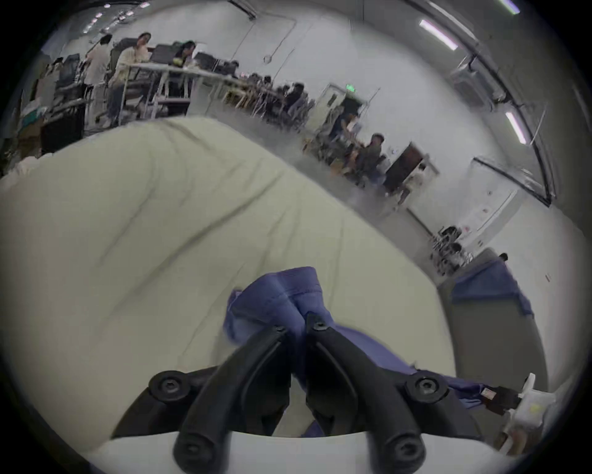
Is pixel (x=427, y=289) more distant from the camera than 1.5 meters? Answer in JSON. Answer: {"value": false}
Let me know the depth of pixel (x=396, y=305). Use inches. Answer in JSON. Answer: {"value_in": 22.2}
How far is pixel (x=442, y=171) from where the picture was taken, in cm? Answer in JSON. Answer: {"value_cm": 483.2}
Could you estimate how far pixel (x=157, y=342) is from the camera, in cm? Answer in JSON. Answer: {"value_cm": 17.9}
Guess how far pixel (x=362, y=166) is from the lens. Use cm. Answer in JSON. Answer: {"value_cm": 350.0}
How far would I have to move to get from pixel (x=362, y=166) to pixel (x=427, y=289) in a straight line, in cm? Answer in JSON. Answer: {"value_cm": 332.8}
